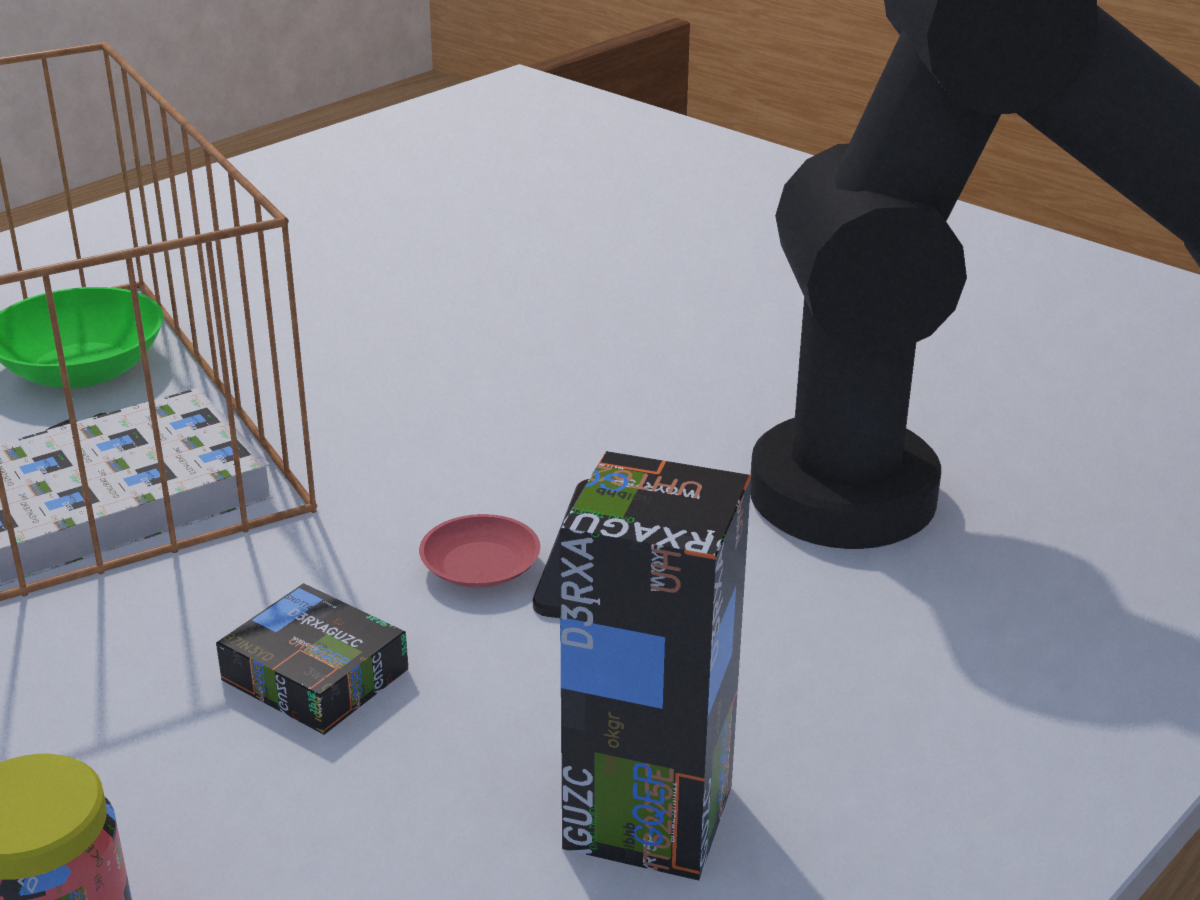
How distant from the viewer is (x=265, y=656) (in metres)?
0.921

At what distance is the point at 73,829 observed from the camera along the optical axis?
70.1 cm

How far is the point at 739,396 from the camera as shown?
4.068 ft

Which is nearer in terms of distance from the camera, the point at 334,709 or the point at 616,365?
the point at 334,709

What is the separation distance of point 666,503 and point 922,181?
1.053 ft

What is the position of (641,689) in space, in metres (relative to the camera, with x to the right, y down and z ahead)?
(0.019, 0.112, 0.764)

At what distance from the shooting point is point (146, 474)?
3.573ft

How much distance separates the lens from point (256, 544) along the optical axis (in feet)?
3.502

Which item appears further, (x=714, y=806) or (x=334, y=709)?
(x=334, y=709)

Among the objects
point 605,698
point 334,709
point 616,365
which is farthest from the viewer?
point 616,365

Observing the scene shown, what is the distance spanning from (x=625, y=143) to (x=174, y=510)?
2.559 feet

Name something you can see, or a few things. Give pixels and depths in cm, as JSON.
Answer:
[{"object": "bowl", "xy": [82, 334], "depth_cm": 130.2}]

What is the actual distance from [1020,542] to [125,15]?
2725mm

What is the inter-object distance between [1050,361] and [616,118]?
0.647 meters

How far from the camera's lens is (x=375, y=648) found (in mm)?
928

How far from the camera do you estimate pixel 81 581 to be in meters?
1.031

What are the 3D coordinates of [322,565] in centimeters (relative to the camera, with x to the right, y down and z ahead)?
(-17.8, 7.4, 104.8)

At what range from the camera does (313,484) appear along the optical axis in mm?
1089
